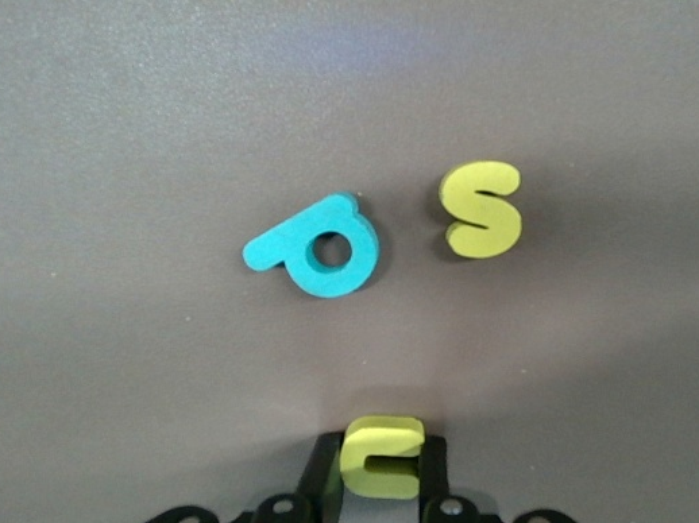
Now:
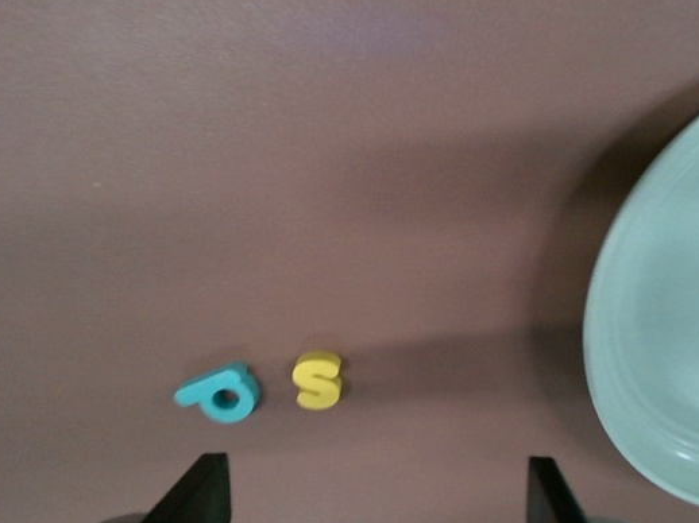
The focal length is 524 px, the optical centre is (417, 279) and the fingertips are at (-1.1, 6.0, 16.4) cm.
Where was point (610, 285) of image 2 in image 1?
out of view
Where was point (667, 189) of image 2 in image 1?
out of view
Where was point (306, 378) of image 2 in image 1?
[466, 198]
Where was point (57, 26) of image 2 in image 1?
out of view
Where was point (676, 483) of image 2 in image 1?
out of view
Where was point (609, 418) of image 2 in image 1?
out of view
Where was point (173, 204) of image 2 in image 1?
out of view
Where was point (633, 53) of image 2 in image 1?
out of view
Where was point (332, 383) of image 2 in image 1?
[510, 205]
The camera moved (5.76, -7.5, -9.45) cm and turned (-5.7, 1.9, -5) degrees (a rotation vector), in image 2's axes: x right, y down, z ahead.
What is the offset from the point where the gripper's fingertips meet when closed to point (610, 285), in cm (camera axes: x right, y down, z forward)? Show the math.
Same point in image 1: out of view, so can't triangulate
Estimated depth ~ 20.2 cm
Right of the camera = (x - centre x) * depth / focal length = (610 - 417) * 20.2 / 524 = 7.4 cm
Down from the camera = (y - centre y) * depth / focal length = (285 - 279) * 20.2 / 524 = 0.2 cm
Offset = (right, down, depth) - fingertips = (7.4, 0.2, 20.2) - (-1.1, 6.0, 16.4) = (8.5, -5.8, 3.8) cm
Between the fingers? no
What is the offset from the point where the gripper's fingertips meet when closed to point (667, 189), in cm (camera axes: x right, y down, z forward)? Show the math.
Same point in image 1: out of view, so can't triangulate
Estimated depth ~ 19.5 cm
Right of the camera = (x - centre x) * depth / focal length = (667 - 417) * 19.5 / 524 = 9.3 cm
Down from the camera = (y - centre y) * depth / focal length = (189 - 279) * 19.5 / 524 = -3.3 cm
Offset = (right, down, depth) - fingertips = (9.3, -3.3, 19.5) - (-1.1, 6.0, 16.4) = (10.4, -9.3, 3.1) cm
Between the fingers? no
